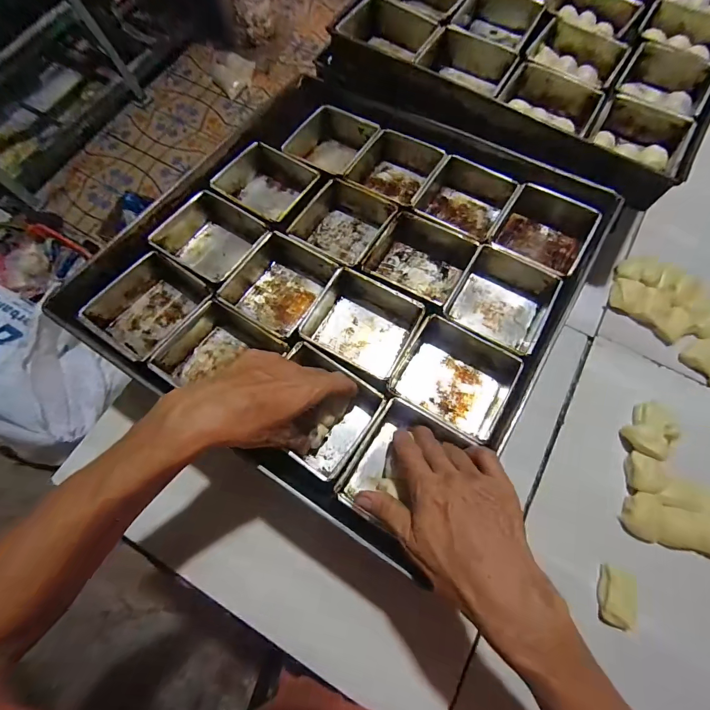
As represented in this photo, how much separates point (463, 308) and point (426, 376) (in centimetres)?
9.8

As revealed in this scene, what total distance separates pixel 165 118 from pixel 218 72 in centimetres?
47.4

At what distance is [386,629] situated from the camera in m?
0.380

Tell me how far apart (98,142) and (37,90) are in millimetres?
291

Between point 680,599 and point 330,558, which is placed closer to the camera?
point 330,558

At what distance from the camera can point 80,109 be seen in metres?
1.856

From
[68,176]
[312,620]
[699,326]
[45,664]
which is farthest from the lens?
[68,176]

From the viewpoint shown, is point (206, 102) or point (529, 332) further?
point (206, 102)

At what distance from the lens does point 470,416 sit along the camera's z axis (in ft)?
1.227

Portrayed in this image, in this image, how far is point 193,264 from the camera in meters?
0.449

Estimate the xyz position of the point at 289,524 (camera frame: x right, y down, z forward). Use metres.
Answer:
(-0.093, 0.242, 0.505)

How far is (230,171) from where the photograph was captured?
47.0cm

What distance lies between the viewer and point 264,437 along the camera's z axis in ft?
0.909

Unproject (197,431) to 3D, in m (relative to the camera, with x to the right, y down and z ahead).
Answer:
(-0.111, 0.054, 0.248)

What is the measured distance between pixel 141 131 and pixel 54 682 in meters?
2.168

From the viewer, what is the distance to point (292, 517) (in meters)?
0.508

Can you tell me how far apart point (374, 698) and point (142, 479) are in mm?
328

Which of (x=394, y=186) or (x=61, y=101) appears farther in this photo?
(x=61, y=101)

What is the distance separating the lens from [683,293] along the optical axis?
47.2cm

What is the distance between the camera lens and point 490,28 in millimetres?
521

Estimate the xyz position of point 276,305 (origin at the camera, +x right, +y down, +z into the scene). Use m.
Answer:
(-0.096, -0.061, 0.429)

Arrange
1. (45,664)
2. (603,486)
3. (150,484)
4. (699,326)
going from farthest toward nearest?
1. (45,664)
2. (603,486)
3. (699,326)
4. (150,484)

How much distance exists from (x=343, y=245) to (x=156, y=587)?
36.01 inches
